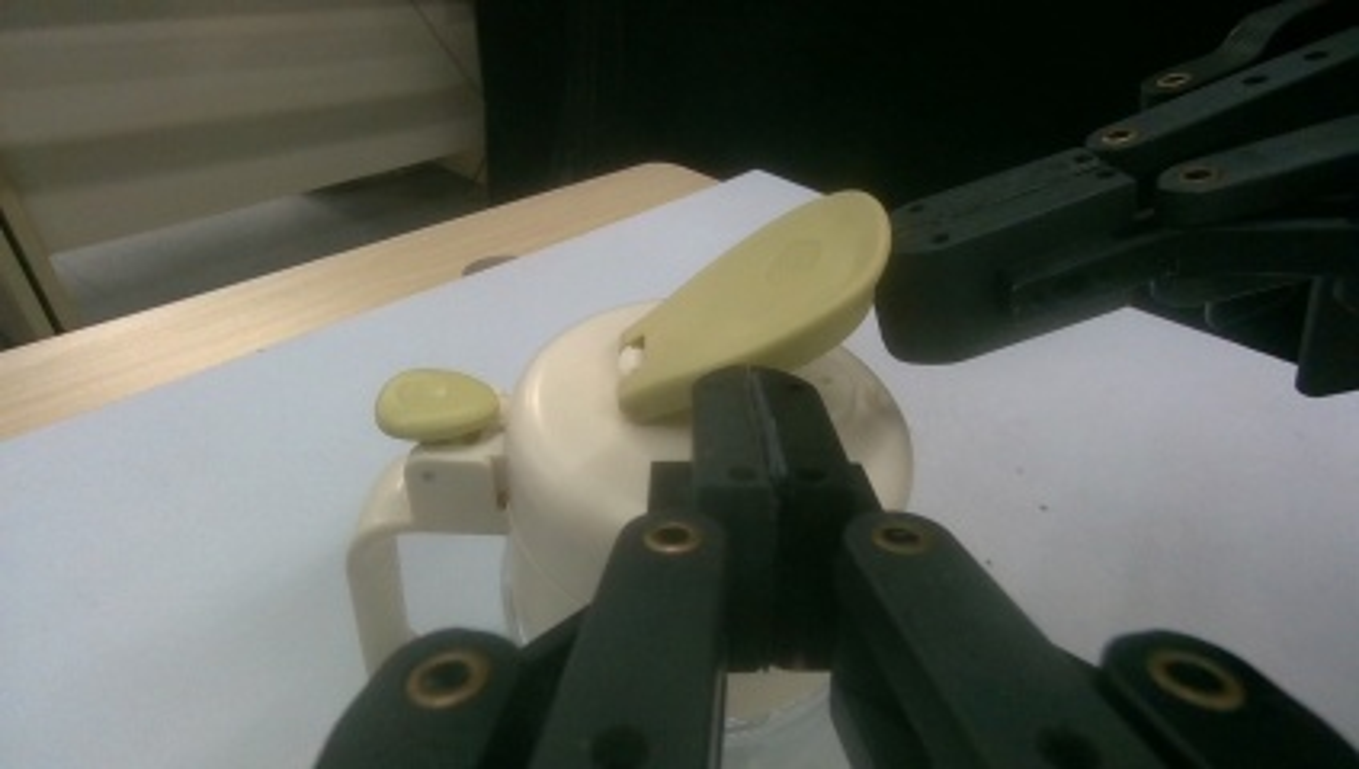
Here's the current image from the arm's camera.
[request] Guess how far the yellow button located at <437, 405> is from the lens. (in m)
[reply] 0.127
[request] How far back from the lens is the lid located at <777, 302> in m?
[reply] 0.101
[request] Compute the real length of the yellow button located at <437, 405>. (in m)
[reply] 0.021
